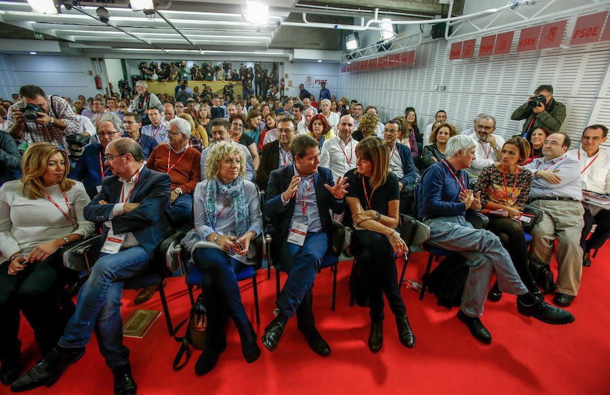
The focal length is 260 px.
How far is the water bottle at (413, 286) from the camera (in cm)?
259.8
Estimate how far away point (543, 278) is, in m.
2.552
